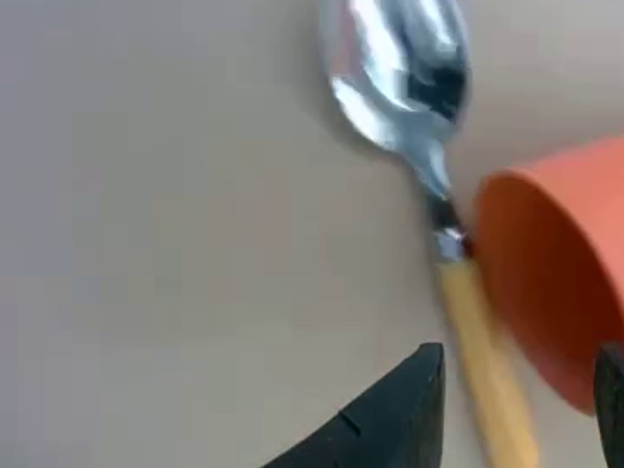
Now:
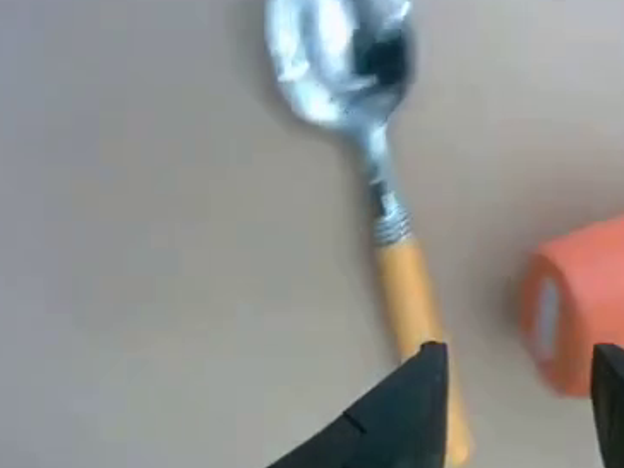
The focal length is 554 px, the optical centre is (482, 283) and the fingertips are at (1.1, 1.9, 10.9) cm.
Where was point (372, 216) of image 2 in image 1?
[433, 238]
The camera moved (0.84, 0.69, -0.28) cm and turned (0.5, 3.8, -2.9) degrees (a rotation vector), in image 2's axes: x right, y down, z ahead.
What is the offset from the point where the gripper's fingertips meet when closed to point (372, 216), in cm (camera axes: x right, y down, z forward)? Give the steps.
Match in image 1: (433, 238)
Lens distortion: small
Without the rotation = (433, 238) rotated by (-0.5, -3.8, 2.9) degrees = (398, 239)
Parallax in x = 398 - 372 = 26 px
Pixels from centre = 398 - 482 = -84 px
Depth = (focal length * move right - pixels from centre * move ahead) / parallax = (554 * 0.84 - (-84) * (-0.28)) / 26 = (465.36 - 23.52) / 26 = 441.84 / 26 = 17.0 cm
Right of the camera = (x - centre x) * depth / focal length = (372 - 482) * 17.0 / 554 = -3.4 cm
Down from the camera = (y - centre y) * depth / focal length = (216 - 283) * 17.0 / 554 = -2.1 cm
Offset = (right, down, depth) - fingertips = (-3.4, -2.1, 17.0) - (1.1, 1.9, 10.9) = (-4.5, -4.0, 6.1) cm
Between the fingers? no
